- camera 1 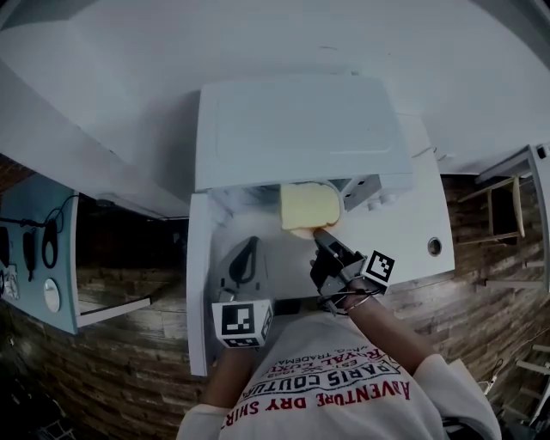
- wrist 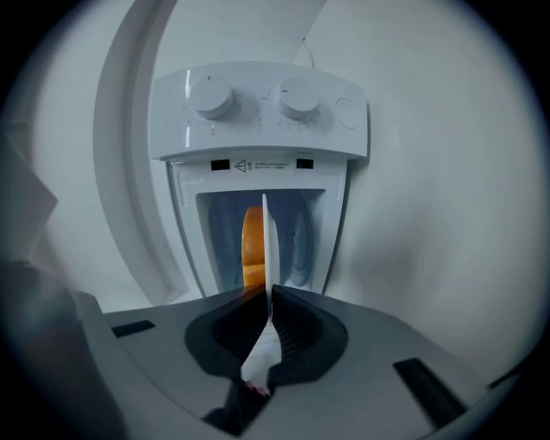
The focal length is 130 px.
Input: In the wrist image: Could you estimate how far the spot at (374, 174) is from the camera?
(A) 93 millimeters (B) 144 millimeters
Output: B
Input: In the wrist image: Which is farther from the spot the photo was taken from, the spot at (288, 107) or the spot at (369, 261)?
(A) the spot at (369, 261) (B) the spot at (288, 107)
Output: A
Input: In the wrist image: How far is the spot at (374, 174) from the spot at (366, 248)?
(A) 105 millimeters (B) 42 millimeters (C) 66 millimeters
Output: A
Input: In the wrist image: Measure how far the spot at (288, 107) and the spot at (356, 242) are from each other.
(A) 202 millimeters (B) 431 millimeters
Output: A
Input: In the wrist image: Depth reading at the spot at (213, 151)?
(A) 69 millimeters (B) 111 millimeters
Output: B
